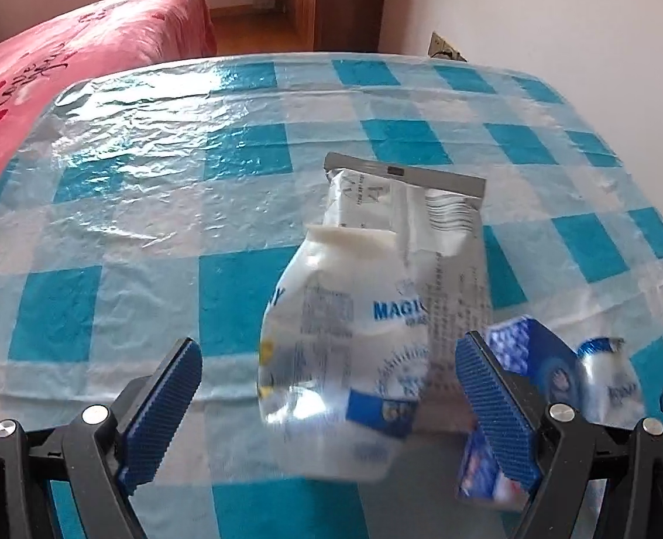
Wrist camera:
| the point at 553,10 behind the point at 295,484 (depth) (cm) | 36.9 |
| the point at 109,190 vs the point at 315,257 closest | point at 315,257 |
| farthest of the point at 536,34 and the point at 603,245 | point at 536,34 |
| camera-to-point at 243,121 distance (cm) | 24.3 |
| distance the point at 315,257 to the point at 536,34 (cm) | 81.2 |
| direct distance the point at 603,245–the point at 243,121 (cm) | 28.4 |
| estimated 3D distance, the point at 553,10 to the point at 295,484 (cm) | 86.0 |
